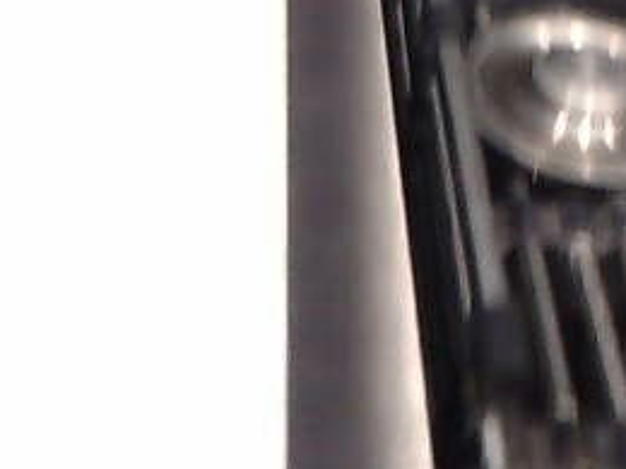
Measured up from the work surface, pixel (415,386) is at 0.0 cm.
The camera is 16.1 cm above the work surface.
